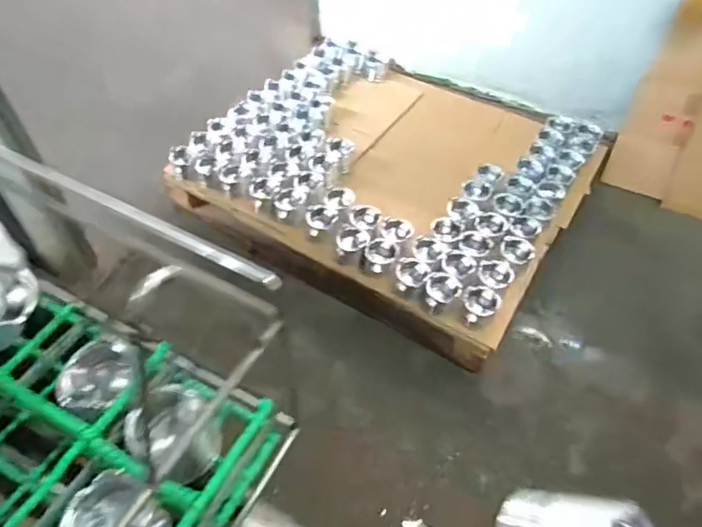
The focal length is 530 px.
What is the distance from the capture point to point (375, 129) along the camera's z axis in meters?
1.944

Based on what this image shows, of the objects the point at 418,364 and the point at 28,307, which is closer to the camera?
the point at 28,307

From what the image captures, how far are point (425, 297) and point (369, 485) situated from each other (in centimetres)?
50.1

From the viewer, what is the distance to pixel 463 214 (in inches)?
62.50

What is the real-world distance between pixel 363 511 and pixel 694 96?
5.674ft

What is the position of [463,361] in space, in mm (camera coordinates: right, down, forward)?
(306, 267, 1461)

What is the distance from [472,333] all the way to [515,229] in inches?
14.20

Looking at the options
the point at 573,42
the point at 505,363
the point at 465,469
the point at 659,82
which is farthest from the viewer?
the point at 573,42

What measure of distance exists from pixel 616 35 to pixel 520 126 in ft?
1.702

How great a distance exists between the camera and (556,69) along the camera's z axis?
2124 mm

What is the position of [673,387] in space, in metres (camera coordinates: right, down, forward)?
(0.935, 0.359, 1.561)

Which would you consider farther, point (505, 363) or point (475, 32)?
point (475, 32)

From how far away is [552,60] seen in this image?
2.120m

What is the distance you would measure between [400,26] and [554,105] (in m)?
0.752

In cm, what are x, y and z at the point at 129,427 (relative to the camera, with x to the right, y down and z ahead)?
(-25.6, 18.9, 62.3)

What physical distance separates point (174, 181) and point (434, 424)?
1.096m

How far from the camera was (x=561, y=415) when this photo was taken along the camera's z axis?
57.14 inches

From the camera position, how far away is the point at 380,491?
4.475 ft

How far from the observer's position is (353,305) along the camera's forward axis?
5.304 ft

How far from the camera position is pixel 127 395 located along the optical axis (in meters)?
0.635

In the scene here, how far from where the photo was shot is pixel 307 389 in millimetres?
1437

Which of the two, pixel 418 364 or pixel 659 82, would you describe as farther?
pixel 659 82

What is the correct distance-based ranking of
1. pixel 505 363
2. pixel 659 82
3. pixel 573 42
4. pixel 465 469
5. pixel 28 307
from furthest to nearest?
pixel 573 42, pixel 659 82, pixel 505 363, pixel 465 469, pixel 28 307
